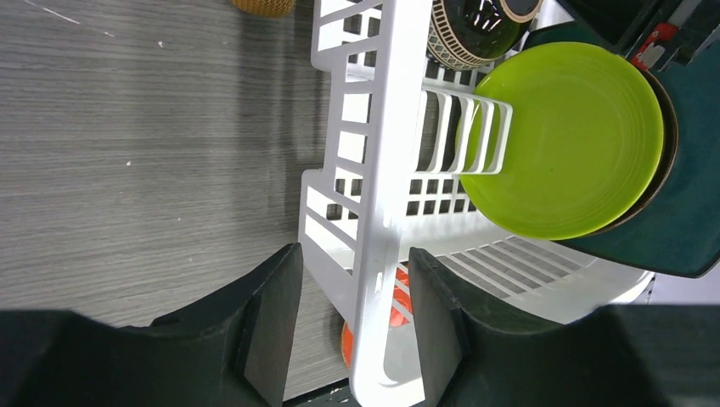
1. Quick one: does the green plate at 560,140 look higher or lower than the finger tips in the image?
Higher.
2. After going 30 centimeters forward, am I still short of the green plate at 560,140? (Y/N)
N.
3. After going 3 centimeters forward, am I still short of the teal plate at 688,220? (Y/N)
Y.
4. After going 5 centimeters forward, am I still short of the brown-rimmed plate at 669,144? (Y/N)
Y.
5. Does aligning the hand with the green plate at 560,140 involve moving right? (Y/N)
Y.
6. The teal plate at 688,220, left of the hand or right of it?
Right.
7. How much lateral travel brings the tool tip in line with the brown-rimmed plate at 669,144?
221 millimeters to the right.
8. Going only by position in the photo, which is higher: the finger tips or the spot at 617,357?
The finger tips.
